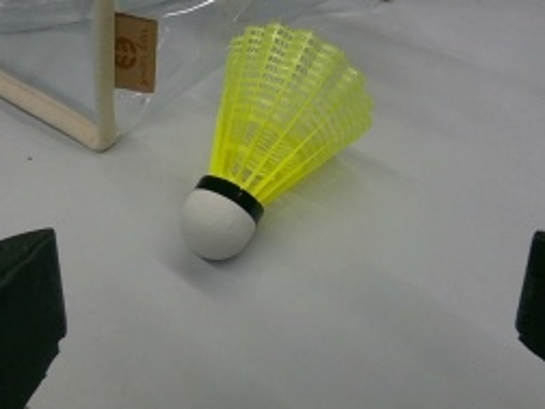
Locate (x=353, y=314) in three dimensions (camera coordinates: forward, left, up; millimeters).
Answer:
(159, -27, -37)

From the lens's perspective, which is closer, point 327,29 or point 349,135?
point 349,135

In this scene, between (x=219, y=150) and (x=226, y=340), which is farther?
(x=219, y=150)

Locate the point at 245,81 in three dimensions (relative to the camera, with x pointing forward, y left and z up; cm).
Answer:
(17.2, 1.0, 4.5)

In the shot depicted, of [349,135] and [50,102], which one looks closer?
[349,135]

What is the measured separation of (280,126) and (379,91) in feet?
0.339

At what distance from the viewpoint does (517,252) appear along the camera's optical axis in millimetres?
180

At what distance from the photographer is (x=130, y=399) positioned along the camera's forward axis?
0.448ft

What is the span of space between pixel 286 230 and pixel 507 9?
0.791 ft

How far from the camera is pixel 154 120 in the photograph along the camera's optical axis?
227 millimetres

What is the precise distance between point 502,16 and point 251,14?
0.161m

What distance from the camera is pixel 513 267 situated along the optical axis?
175 millimetres

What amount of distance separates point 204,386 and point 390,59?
20.8 cm

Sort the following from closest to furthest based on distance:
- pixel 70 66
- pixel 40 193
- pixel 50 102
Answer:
pixel 40 193, pixel 50 102, pixel 70 66

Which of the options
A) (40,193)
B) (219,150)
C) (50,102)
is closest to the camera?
(219,150)

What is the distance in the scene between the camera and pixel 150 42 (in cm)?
19.1

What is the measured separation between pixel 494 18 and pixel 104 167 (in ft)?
0.847

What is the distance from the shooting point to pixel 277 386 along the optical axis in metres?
0.142

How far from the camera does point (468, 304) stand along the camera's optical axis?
0.164 meters

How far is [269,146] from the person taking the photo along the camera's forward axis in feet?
0.542

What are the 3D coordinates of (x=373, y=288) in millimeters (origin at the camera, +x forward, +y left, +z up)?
(166, -35, -30)

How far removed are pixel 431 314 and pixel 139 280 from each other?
0.333 ft

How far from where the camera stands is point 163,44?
27.2cm
